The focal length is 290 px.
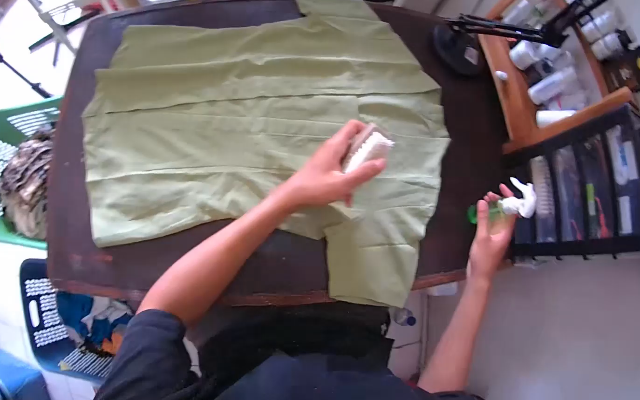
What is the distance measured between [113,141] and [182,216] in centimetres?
19.4

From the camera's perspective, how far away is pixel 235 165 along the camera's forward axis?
0.431m

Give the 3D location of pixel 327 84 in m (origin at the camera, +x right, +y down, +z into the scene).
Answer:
(0.017, -0.207, 0.486)

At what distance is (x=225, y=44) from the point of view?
440mm

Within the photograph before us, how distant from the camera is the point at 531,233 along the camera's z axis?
0.459 meters

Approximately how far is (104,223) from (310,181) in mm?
338

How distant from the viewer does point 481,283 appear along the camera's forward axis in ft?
1.360

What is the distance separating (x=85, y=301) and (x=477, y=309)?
45.63 inches

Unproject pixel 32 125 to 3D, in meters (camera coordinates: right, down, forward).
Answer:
(-0.925, -0.231, 0.549)

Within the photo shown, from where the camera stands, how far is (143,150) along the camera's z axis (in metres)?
0.404

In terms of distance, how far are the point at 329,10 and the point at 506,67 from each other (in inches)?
15.98

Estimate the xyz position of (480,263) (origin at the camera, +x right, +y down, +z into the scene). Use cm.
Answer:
(26.7, 10.5, 41.2)

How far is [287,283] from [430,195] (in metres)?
0.285

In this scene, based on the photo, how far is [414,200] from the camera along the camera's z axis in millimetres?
468

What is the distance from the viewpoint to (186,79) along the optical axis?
425 millimetres

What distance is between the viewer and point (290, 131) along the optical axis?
461 mm

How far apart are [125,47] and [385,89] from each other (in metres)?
0.512

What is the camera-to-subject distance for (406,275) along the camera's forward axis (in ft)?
1.524
